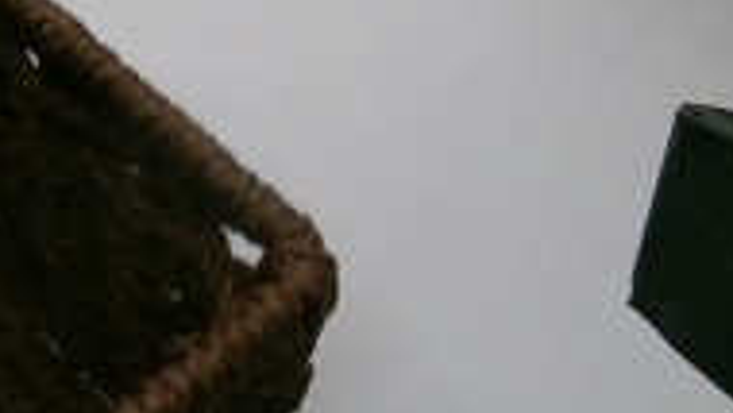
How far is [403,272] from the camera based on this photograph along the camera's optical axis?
10.19 inches

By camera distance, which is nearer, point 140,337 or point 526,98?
point 140,337

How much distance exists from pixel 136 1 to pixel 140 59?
0.032m

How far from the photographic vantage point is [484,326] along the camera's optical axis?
25.4 centimetres

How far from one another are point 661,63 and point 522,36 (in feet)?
0.169

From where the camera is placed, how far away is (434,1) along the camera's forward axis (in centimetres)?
34.0

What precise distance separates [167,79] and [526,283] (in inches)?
5.32

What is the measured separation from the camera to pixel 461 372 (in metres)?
0.243

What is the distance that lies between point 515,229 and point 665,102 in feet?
0.296

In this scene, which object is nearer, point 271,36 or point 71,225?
point 71,225

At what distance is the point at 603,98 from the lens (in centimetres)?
32.4

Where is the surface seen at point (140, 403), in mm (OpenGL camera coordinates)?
(-25, -22, -91)

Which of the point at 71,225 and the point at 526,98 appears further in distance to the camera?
the point at 526,98

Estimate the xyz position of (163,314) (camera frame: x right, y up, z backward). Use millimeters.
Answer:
(-36, -19, -147)

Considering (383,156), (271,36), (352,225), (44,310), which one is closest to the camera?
(44,310)

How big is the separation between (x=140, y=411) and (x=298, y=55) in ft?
0.754

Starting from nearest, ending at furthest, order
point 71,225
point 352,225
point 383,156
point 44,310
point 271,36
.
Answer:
point 71,225 < point 44,310 < point 352,225 < point 383,156 < point 271,36

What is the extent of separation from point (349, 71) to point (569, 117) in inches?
3.08

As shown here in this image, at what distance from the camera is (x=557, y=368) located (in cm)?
25.1

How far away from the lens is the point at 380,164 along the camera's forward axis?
28.3 centimetres

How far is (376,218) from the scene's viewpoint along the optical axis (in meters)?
0.269

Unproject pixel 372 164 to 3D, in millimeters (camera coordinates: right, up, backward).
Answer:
(1, 14, -282)

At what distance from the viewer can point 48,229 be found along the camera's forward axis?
0.166 metres
